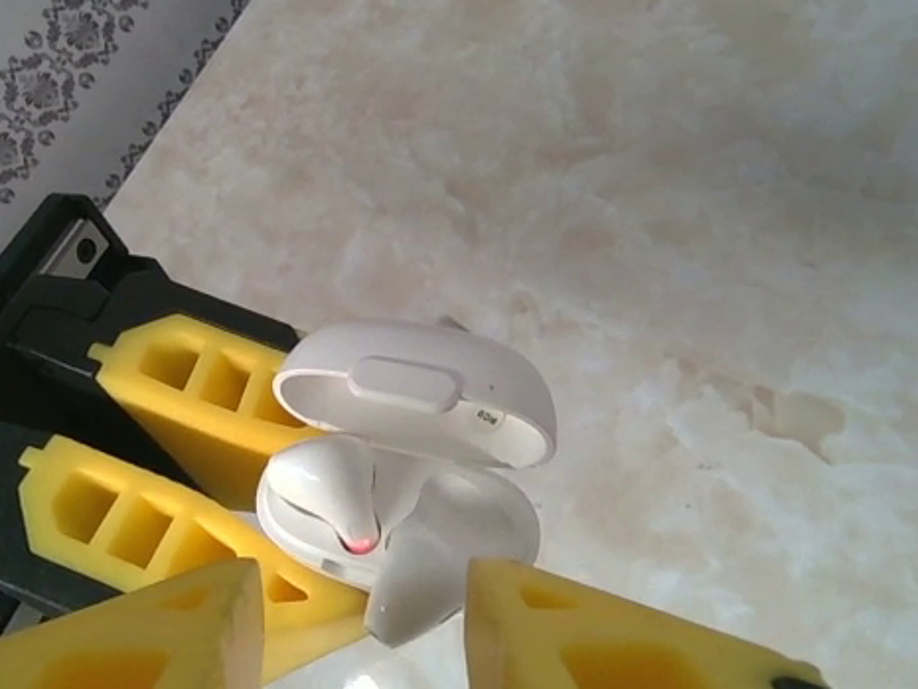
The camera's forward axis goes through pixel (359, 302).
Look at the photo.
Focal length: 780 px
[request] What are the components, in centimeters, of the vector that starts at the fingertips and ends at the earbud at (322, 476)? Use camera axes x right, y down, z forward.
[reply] (-0.6, -0.9, 2.2)
